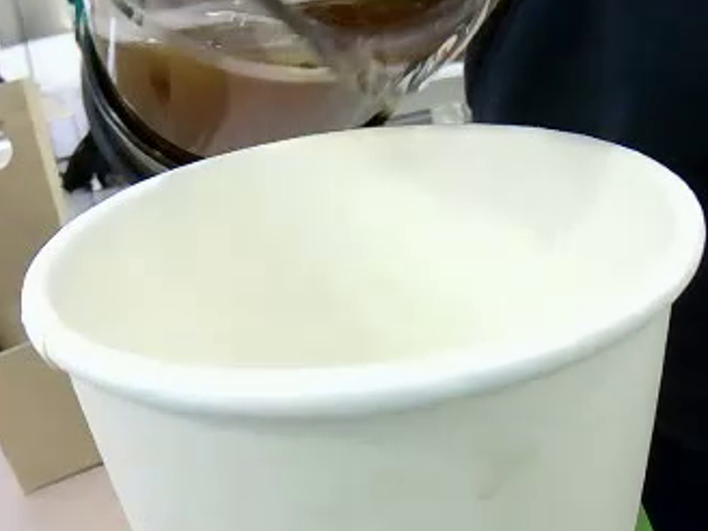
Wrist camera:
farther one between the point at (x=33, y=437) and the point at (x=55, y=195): The point at (x=55, y=195).
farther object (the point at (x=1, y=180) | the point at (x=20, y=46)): The point at (x=20, y=46).
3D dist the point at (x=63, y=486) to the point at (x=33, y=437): 1.4in.
